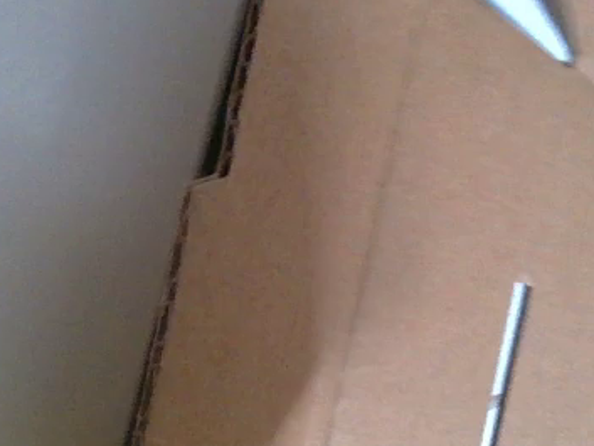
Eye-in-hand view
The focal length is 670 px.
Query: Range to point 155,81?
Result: Approximately 9.1 cm.
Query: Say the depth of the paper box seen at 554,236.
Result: I'd estimate 16.0 cm.
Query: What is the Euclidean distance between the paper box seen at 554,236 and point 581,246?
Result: Roughly 1.4 cm.
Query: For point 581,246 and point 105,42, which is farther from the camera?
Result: That's point 581,246.
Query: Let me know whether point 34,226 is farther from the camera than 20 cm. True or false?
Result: false
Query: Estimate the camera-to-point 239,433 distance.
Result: Depth: 10.4 cm.
